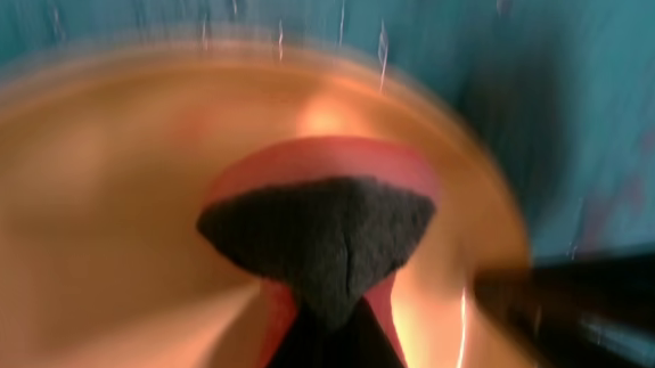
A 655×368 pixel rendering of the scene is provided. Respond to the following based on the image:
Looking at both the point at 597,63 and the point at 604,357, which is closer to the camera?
the point at 604,357

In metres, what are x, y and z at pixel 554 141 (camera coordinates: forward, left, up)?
(0.136, -0.085, 0.016)

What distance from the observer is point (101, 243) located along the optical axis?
99mm

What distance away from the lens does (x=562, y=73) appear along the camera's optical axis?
0.131 metres

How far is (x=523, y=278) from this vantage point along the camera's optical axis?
0.117 meters

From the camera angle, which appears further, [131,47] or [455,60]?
[455,60]

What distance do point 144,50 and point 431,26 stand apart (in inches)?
3.22

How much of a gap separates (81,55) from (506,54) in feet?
0.407

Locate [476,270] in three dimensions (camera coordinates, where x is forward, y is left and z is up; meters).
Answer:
(0.131, -0.054, -0.031)

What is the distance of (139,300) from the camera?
100 millimetres

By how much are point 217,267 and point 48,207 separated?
45 millimetres

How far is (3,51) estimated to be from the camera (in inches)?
3.25

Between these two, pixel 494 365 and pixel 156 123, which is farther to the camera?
pixel 494 365

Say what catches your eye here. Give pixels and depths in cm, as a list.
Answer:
- sponge [322, 234]: 7.5 cm

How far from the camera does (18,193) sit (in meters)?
0.092

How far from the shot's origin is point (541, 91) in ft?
0.427

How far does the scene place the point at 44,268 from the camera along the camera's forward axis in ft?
0.317

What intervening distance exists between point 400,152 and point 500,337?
0.279ft
